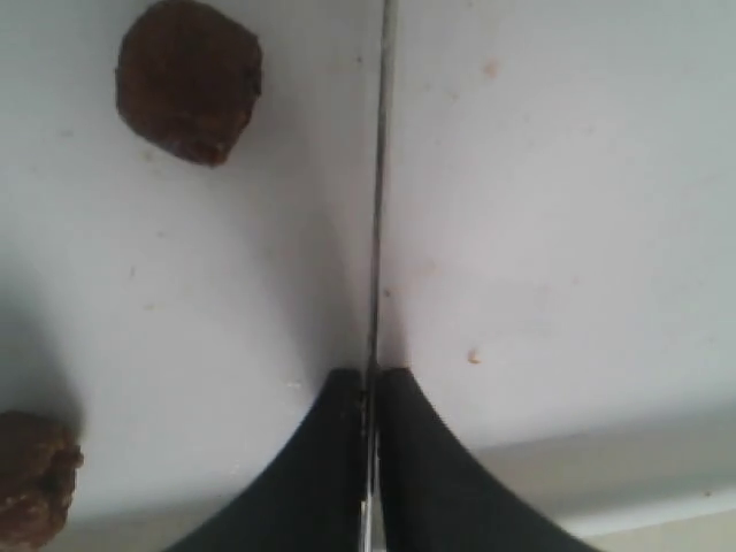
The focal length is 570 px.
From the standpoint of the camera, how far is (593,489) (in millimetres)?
130

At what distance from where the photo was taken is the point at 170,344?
12.0 centimetres

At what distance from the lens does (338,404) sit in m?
0.098

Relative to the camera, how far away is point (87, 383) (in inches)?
4.73

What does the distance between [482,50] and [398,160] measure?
2.7 centimetres

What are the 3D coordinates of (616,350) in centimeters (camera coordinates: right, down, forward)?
(5.7, 2.2, 12.9)

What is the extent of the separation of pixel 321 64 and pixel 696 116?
0.255 feet

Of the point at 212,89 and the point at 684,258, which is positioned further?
the point at 684,258

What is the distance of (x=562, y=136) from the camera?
4.62 inches

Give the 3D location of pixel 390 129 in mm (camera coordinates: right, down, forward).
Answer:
(5, -25, 114)

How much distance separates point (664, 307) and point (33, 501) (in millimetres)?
133

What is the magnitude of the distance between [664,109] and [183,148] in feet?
0.313

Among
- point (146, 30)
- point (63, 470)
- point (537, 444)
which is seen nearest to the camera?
point (146, 30)

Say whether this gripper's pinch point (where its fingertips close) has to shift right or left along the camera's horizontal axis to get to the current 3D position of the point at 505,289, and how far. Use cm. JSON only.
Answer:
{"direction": "right", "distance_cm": 2.9}

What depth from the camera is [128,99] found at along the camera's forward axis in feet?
0.305

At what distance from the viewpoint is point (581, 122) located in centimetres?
11.7

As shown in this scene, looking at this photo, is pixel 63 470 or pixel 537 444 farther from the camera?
pixel 537 444

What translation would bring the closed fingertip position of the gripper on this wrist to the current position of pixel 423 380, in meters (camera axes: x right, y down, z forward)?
(0.011, -0.005, 0.007)

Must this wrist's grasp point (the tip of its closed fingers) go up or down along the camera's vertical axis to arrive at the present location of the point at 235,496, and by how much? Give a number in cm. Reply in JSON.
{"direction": "down", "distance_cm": 2.0}

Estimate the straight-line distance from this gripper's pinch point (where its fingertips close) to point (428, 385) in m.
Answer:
0.015

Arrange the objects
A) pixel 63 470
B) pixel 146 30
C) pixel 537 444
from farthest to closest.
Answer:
pixel 537 444
pixel 63 470
pixel 146 30

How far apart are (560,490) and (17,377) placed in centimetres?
12.1

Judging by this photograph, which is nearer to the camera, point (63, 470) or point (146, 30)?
point (146, 30)

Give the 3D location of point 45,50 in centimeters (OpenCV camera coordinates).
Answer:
(-6.1, -3.9, 10.9)

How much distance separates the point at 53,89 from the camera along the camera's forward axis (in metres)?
0.111

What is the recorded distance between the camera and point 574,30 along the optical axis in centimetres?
11.4

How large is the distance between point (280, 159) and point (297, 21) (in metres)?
0.026
